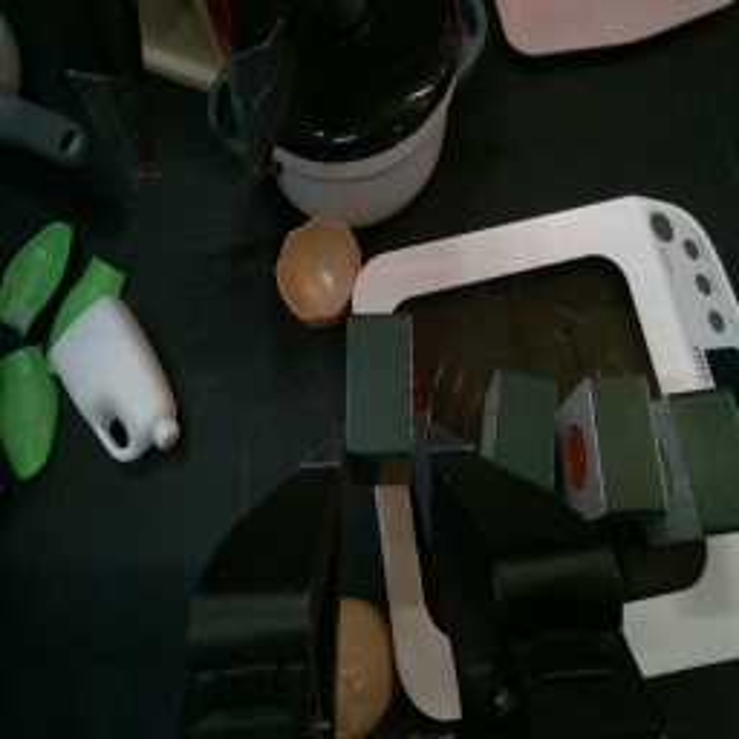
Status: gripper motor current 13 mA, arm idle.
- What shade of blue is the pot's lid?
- The pot's lid isn't blue; it's black.
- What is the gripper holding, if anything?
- A dark green block
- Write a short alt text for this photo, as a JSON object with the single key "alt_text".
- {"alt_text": "A robot gripper above a dark surface with toy kitchen items, including a lidded pot and an eggshell half."}
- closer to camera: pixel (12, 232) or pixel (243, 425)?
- pixel (243, 425)
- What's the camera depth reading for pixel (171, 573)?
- around 23.3 cm
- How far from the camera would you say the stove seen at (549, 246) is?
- around 23.3 cm
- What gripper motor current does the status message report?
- 13 mA
